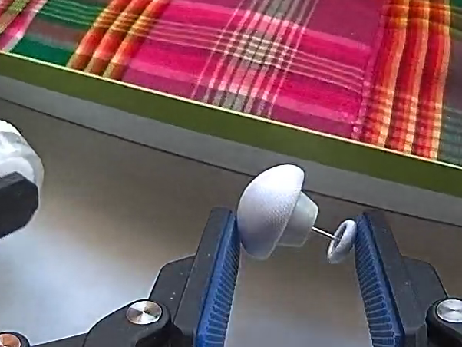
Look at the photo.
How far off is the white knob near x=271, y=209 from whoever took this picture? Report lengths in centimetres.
The white knob near x=271, y=209 sits about 11.1 cm away.
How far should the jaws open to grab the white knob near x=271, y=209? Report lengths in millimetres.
It measures about 19 mm.
